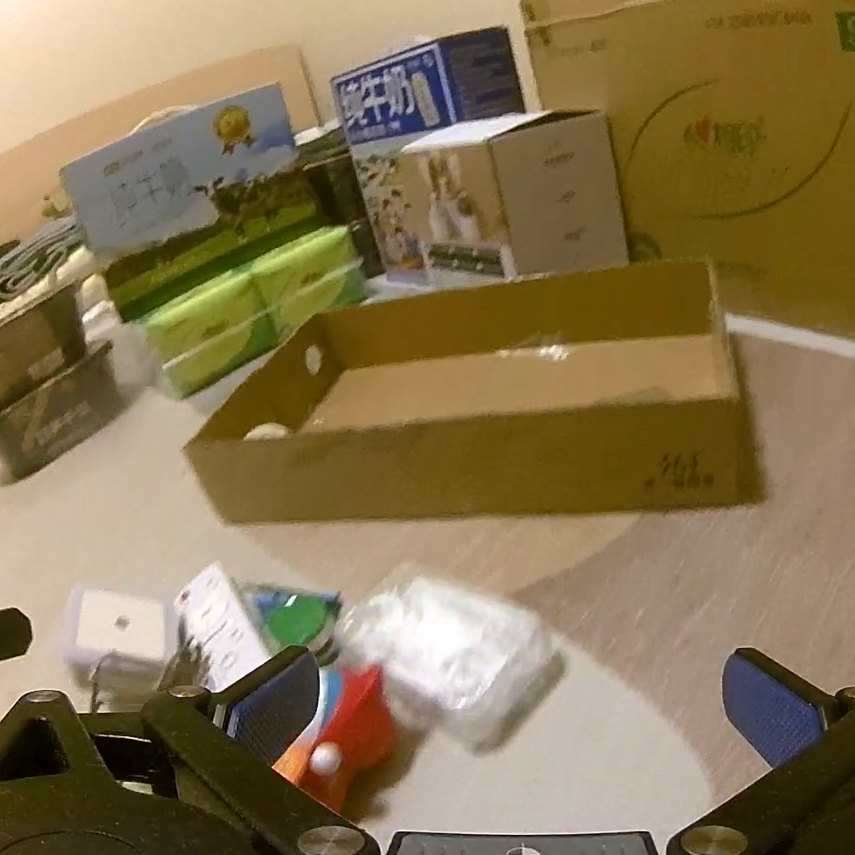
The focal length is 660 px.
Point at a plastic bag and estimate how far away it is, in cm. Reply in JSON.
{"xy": [467, 659], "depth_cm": 25.9}
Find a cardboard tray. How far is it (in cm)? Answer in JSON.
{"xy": [593, 352], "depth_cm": 50.9}
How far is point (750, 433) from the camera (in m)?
0.39
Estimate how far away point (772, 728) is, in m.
0.10
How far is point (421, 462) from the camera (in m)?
0.35
